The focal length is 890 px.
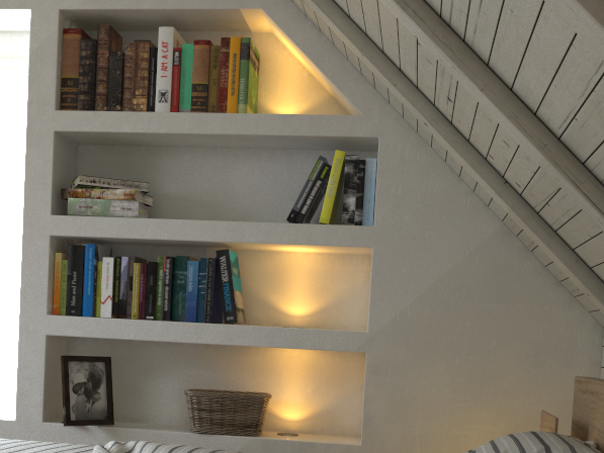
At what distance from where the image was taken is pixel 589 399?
2198mm

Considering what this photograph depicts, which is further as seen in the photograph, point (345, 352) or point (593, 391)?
point (345, 352)

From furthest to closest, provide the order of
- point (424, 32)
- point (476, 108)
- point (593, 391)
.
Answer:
point (593, 391)
point (476, 108)
point (424, 32)

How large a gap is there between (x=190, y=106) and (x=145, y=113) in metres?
0.15

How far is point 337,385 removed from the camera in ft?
9.53

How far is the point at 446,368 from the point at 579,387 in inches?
17.3

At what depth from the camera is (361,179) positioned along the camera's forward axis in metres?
2.81

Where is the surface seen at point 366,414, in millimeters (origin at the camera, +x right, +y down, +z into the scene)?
(200, 571, 2683)

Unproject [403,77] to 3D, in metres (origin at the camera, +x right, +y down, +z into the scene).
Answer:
(0.25, -0.36, 2.31)

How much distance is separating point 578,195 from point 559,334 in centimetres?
111

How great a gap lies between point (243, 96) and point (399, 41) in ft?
2.88

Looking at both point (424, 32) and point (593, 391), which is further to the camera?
point (593, 391)

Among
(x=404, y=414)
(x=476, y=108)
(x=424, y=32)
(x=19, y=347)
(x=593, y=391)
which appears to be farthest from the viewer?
(x=19, y=347)

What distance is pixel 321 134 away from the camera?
2812 mm

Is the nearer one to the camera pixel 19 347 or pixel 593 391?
pixel 593 391

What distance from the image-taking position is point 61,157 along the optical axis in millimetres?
2981

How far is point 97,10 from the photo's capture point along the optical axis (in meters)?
2.97

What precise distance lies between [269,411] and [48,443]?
84 centimetres

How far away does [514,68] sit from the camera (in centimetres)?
156

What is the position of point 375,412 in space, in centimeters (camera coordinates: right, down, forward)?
(23, 56, 268)

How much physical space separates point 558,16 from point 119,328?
1.91m

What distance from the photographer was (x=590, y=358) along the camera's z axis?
2.62 meters

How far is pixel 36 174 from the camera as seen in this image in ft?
9.57
